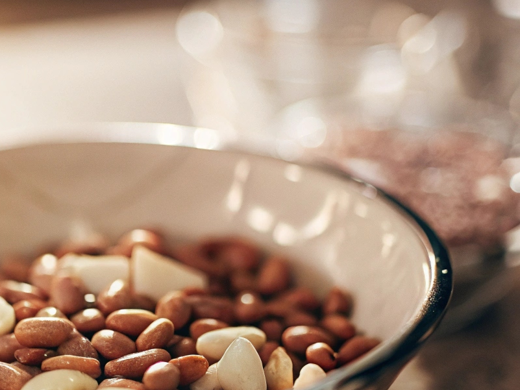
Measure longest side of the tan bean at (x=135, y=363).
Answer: 0.6 inches.
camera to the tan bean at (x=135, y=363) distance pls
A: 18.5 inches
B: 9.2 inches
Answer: B
